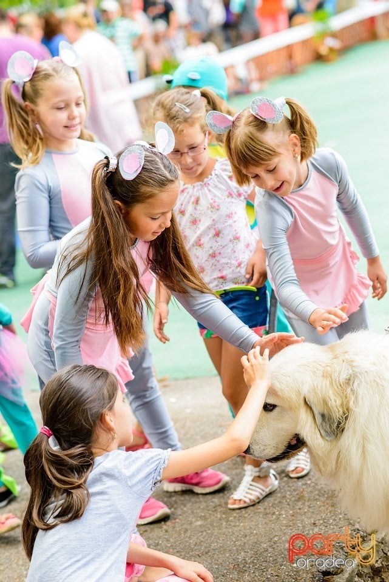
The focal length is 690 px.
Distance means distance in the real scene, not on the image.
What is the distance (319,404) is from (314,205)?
935 mm

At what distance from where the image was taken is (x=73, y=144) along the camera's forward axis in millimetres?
3361

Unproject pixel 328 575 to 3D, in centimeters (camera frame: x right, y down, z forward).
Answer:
(51, 108, 263)

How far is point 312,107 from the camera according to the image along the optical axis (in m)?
10.8

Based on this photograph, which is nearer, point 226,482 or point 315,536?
point 315,536

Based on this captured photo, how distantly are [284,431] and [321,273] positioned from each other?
0.83m

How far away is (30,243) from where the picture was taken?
3152 mm

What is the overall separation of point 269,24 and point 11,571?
14954 millimetres

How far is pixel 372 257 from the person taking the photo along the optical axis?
3.16 metres

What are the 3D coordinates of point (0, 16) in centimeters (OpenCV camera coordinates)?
(-201, -285, 718)

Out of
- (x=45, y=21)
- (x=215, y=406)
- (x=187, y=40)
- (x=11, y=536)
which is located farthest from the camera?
(x=187, y=40)

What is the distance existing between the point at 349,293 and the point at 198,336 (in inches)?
88.9

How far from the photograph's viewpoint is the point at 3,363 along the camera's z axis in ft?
11.3

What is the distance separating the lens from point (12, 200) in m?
6.91

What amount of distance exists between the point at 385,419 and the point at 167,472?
2.38 feet

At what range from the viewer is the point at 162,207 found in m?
2.43

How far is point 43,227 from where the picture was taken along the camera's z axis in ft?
10.4

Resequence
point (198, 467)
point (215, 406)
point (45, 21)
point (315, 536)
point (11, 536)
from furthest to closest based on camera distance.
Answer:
1. point (45, 21)
2. point (215, 406)
3. point (11, 536)
4. point (315, 536)
5. point (198, 467)

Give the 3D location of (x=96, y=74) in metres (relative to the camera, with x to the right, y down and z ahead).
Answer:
(-0.97, -2.16, 6.89)

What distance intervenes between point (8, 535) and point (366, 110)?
27.3ft

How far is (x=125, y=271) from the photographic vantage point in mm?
2426

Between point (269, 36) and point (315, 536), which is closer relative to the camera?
point (315, 536)
